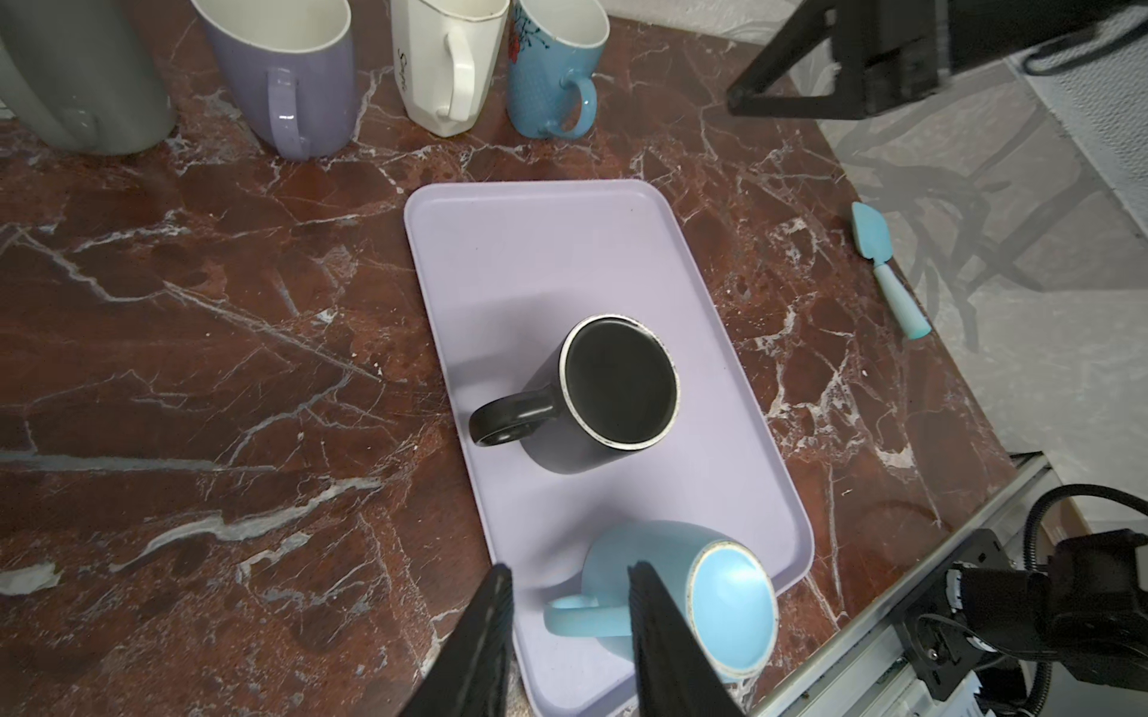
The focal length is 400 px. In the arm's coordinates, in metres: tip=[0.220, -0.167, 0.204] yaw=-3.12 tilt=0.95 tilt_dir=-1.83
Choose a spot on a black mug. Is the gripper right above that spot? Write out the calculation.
Black mug: at (595, 407)
Spot straight below the gripper: (457, 570)
Gap right in the image ≈ 0.055 m
Gap up in the image ≈ 0.078 m
Image right, in the arm's axes = (cos(yaw), sin(yaw)) = (cos(-3.12), sin(-3.12)) = (-1.000, -0.022)
Image up, in the arm's axes = (-sin(yaw), cos(yaw)) = (0.022, -1.000)
Move = gap right × image right + gap up × image up = 0.055 × (-1.000, -0.022) + 0.078 × (0.022, -1.000) = (-0.053, -0.079) m
Target = tip + move = (0.220, -0.167) + (-0.053, -0.079) = (0.167, -0.246) m
Length of the move = √((-0.053)² + (-0.079)²) = 0.095 m
Lined up (within 0.02 m)? 0.095 ≥ 0.02, so no
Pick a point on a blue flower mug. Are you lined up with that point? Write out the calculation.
Blue flower mug: at (544, 83)
Spot straight below the gripper: (457, 570)
Gap right in the image ≈ 0.026 m
Gap up in the image ≈ 0.356 m
Image right, in the arm's axes = (cos(yaw), sin(yaw)) = (cos(-3.12), sin(-3.12)) = (-1.000, -0.022)
Image up, in the arm's axes = (-sin(yaw), cos(yaw)) = (0.022, -1.000)
Move = gap right × image right + gap up × image up = 0.026 × (-1.000, -0.022) + 0.356 × (0.022, -1.000) = (-0.018, -0.357) m
Target = tip + move = (0.220, -0.167) + (-0.018, -0.357) = (0.202, -0.524) m
Length of the move = √((-0.018)² + (-0.357)²) = 0.357 m
Lined up (within 0.02 m)? 0.357 ≥ 0.02, so no
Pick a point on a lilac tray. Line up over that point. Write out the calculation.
Lilac tray: at (532, 255)
Spot straight below the gripper: (457, 570)
Gap right in the image ≈ 0.039 m
Gap up in the image ≈ 0.236 m
Image right, in the arm's axes = (cos(yaw), sin(yaw)) = (cos(-3.12), sin(-3.12)) = (-1.000, -0.022)
Image up, in the arm's axes = (-sin(yaw), cos(yaw)) = (0.022, -1.000)
Move = gap right × image right + gap up × image up = 0.039 × (-1.000, -0.022) + 0.236 × (0.022, -1.000) = (-0.034, -0.237) m
Target = tip + move = (0.220, -0.167) + (-0.034, -0.237) = (0.186, -0.404) m
Length of the move = √((-0.034)² + (-0.237)²) = 0.239 m
Lined up already (within 0.02 m)? 0.239 ≥ 0.02, so no
